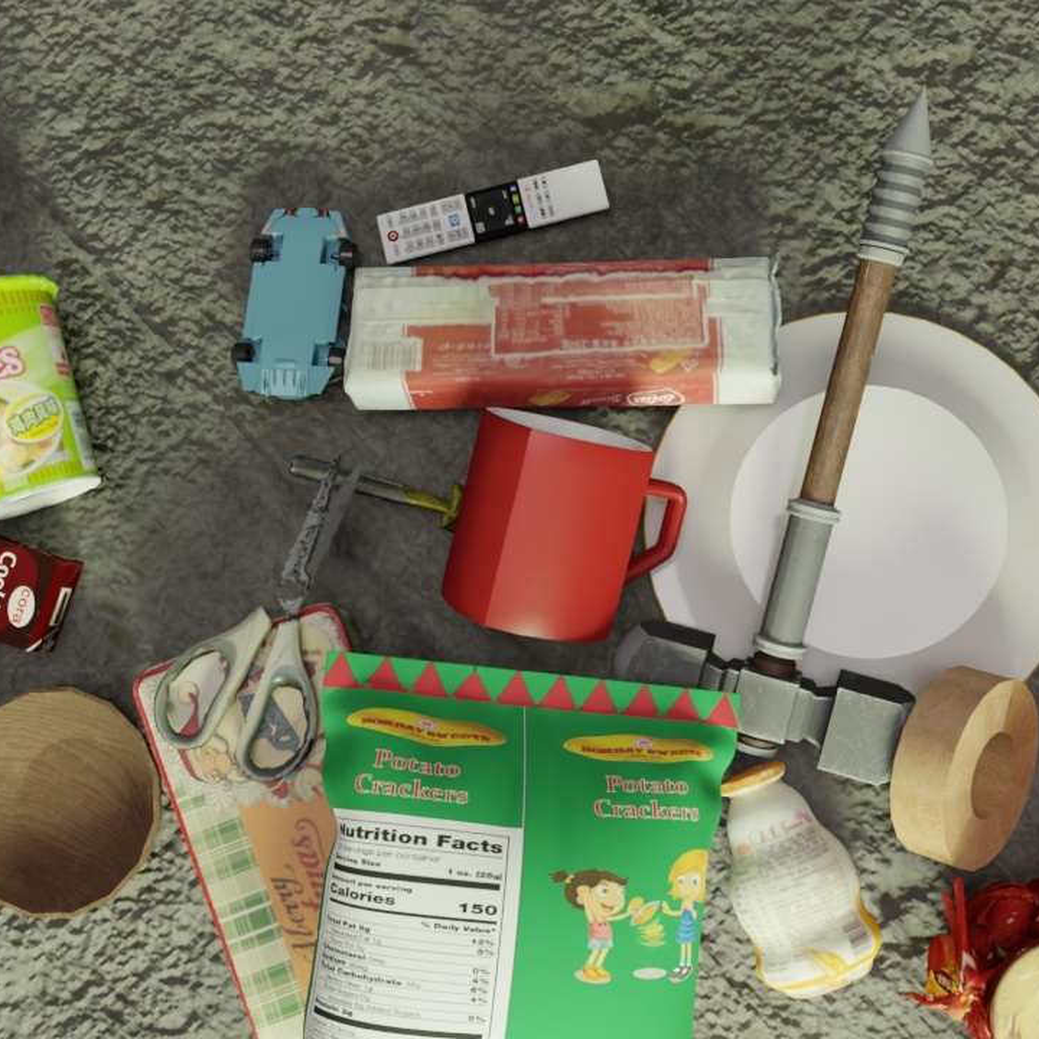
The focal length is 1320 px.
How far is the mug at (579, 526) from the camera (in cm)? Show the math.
Edges: (459, 498), (674, 552)
Physical size ~ 11.0 cm
Size in the image = sqrt((674 - 459)**2 + (552 - 498)**2) = 222 px
Depth = focal length * physical size / size in the image = 1320 * 11.0 / 222 = 65.4 cm
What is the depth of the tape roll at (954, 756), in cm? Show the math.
Edges: (963, 666), (964, 871)
Physical size ~ 9.9 cm
Size in the image = sqrt((964 - 963)**2 + (871 - 666)**2) = 205 px
Depth = focal length * physical size / size in the image = 1320 * 9.9 / 205 = 63.7 cm
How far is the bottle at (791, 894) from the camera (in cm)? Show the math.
Edges: (749, 767), (836, 990)
Physical size ~ 11.8 cm
Size in the image = sqrt((836 - 749)**2 + (990 - 767)**2) = 239 px
Depth = focal length * physical size / size in the image = 1320 * 11.8 / 239 = 65.2 cm
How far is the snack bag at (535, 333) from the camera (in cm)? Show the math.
Edges: (348, 336), (780, 328)
Physical size ~ 22.5 cm
Size in the image = sqrt((780 - 348)**2 + (336 - 328)**2) = 432 px
Depth = focal length * physical size / size in the image = 1320 * 22.5 / 432 = 68.8 cm
